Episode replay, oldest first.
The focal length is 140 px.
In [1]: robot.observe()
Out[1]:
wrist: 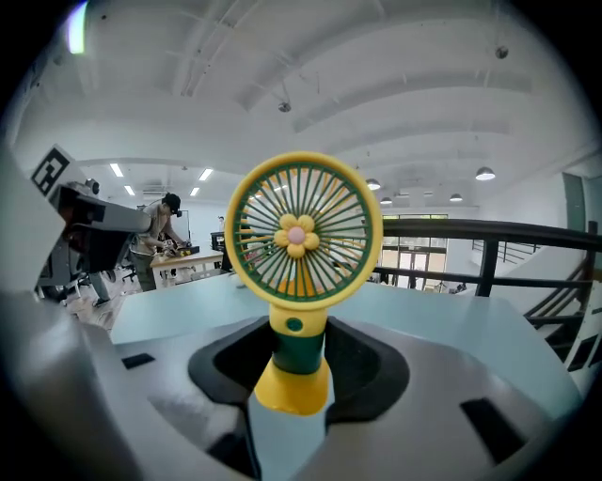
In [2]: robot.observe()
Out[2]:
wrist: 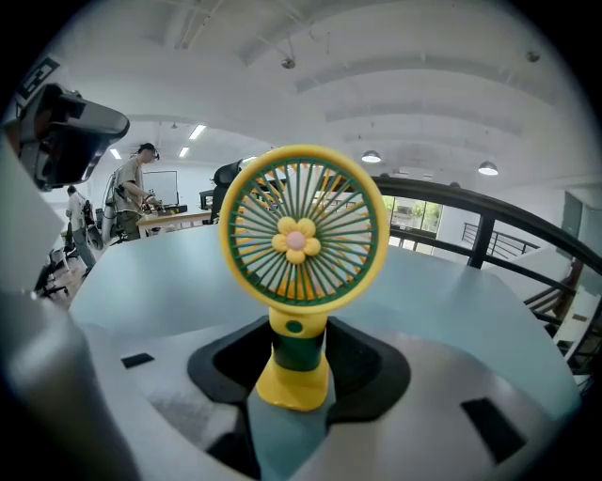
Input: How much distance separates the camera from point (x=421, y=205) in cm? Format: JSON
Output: {"estimate_cm": 457}
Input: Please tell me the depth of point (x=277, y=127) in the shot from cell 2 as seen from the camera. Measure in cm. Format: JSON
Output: {"estimate_cm": 242}
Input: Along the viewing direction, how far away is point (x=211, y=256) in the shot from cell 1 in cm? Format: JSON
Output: {"estimate_cm": 139}
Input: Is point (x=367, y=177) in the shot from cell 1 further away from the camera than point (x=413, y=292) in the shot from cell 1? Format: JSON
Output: {"estimate": true}
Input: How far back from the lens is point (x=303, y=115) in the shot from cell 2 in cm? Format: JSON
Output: {"estimate_cm": 271}
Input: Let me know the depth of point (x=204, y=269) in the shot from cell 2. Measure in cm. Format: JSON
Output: {"estimate_cm": 24}
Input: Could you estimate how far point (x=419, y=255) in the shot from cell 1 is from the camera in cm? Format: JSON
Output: {"estimate_cm": 497}
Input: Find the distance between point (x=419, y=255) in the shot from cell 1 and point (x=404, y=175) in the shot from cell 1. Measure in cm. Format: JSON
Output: {"estimate_cm": 333}
